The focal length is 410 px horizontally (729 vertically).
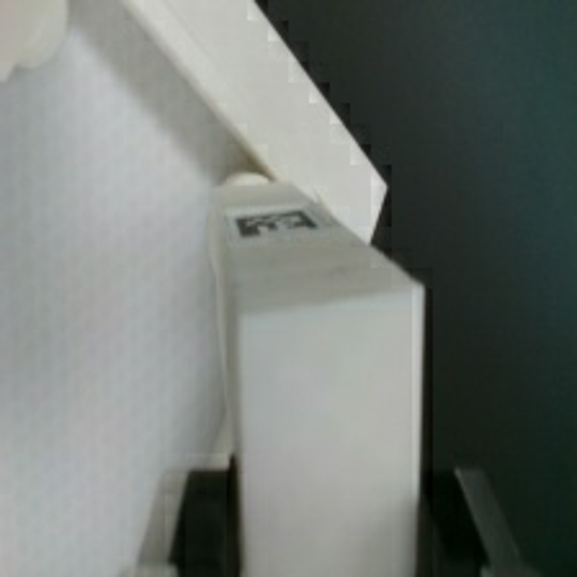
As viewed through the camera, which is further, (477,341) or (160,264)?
(477,341)

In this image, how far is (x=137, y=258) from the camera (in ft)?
0.598

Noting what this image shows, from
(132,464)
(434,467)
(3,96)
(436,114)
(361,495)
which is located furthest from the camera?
(434,467)

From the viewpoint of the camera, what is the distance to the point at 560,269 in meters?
0.260

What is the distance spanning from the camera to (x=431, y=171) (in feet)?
0.742

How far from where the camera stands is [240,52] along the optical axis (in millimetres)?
159

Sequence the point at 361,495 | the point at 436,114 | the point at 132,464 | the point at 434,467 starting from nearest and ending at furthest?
the point at 361,495 < the point at 132,464 < the point at 436,114 < the point at 434,467

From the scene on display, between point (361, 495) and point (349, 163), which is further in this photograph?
point (349, 163)

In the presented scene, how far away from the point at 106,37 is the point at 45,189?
0.144 feet

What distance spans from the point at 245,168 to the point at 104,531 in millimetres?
115

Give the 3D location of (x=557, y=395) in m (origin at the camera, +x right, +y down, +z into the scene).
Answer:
(0.175, 0.042, 0.270)

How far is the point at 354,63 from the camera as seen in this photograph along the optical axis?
0.207 metres

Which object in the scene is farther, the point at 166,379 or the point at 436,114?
the point at 436,114

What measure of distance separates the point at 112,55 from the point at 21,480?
0.362ft

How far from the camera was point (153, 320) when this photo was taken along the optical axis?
186 millimetres

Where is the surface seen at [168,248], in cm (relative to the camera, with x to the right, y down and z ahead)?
(-5.6, -0.9, 18.5)

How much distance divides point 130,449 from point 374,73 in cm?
15.9

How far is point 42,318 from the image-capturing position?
0.174 meters

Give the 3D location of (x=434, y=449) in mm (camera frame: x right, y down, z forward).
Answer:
(85, 56, 244)

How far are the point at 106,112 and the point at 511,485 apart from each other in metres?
0.265

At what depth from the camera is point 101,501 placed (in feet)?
0.615

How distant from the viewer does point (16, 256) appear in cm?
16.9

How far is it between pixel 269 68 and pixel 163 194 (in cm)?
5.8
